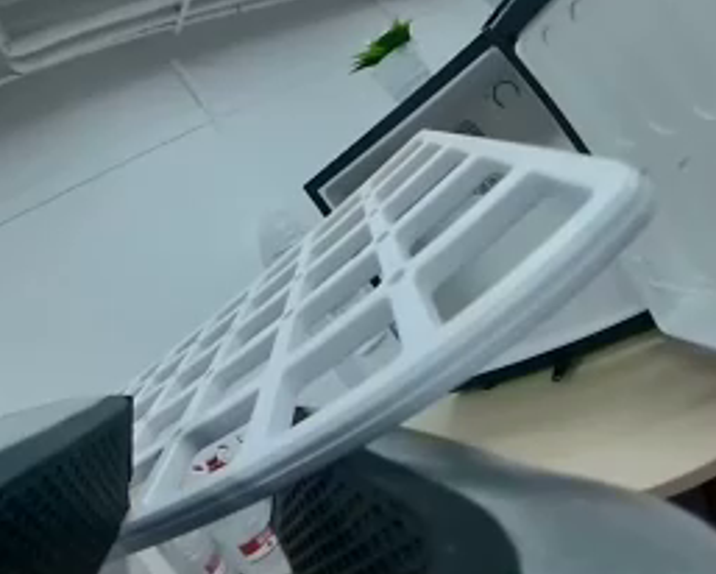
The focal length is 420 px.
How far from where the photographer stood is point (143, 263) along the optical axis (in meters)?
2.218

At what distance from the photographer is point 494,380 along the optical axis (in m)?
0.819

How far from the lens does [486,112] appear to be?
0.778 m

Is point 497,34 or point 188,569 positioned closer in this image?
point 497,34

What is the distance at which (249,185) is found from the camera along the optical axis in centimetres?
269.9

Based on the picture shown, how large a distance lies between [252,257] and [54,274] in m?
1.207

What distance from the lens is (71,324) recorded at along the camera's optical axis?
193.0 centimetres

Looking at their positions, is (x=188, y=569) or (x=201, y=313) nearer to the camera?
(x=188, y=569)

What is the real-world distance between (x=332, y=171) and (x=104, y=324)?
189.8cm

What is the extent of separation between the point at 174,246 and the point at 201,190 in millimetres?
436

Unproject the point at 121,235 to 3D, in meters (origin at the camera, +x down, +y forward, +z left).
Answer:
(-0.269, 2.173, 1.361)

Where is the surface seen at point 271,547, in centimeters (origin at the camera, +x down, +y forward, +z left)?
(109.2, 166.6, 28.9)

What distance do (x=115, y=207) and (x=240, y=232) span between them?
81.2 centimetres

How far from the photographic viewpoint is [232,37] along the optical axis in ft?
9.622

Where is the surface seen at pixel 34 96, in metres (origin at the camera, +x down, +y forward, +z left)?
(-1.222, 1.997, 2.065)

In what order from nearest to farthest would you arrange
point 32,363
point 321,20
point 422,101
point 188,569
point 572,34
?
1. point 572,34
2. point 422,101
3. point 188,569
4. point 32,363
5. point 321,20

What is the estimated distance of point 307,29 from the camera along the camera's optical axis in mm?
3368

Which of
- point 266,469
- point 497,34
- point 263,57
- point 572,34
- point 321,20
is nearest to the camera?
point 266,469

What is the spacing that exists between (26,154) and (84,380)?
144.9cm

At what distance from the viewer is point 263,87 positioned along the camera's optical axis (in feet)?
9.718

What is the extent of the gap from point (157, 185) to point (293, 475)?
2.665m

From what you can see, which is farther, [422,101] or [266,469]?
[422,101]

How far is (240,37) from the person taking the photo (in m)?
2.975
